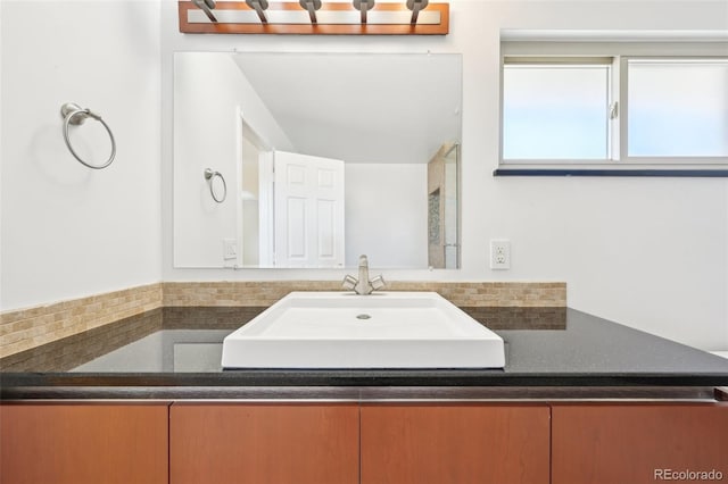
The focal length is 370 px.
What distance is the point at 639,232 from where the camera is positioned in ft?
4.32

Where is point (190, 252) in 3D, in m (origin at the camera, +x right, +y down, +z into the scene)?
(-0.64, 0.04, 1.34)

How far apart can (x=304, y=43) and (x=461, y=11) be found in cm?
57

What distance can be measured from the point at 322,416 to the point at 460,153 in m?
1.00

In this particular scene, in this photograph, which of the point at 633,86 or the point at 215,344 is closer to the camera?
the point at 215,344

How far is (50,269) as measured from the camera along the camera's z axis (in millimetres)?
878

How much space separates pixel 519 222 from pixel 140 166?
4.36 ft

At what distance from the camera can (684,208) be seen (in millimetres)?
1318

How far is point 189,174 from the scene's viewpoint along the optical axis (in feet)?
4.42

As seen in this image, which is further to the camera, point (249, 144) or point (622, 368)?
point (249, 144)

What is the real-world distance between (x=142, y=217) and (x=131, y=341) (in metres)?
0.51

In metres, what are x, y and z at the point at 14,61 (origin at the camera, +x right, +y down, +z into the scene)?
(-0.75, -0.39, 0.79)

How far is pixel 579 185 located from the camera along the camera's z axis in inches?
52.0

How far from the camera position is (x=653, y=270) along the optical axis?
1.32 meters

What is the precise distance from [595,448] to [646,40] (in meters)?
1.48

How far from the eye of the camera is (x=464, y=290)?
4.32ft

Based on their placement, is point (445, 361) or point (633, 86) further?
point (633, 86)

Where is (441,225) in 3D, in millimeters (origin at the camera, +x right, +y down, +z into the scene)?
(281, -60, 1321)

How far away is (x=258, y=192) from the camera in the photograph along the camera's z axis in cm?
133

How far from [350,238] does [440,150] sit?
0.45 metres

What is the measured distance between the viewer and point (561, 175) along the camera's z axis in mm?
1312

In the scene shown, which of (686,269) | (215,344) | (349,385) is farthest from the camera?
(686,269)

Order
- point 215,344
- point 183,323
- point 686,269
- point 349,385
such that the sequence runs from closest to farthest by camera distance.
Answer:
point 349,385 < point 215,344 < point 183,323 < point 686,269
